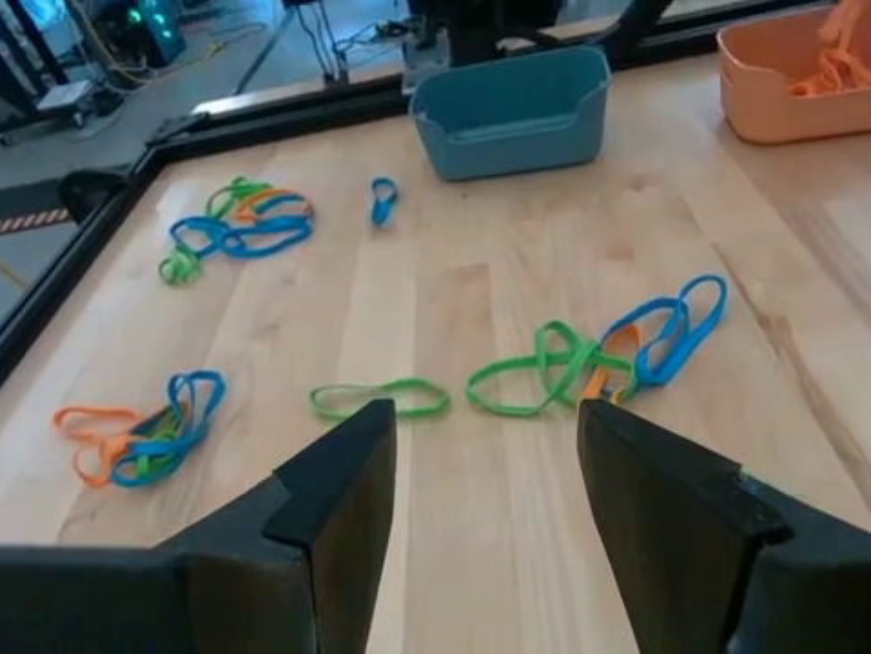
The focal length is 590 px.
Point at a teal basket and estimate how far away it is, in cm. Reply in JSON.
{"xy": [510, 111], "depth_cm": 52.1}
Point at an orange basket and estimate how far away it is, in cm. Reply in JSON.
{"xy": [768, 48], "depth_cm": 45.7}
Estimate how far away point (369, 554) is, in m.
0.082
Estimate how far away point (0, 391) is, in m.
0.404
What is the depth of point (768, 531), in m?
0.061
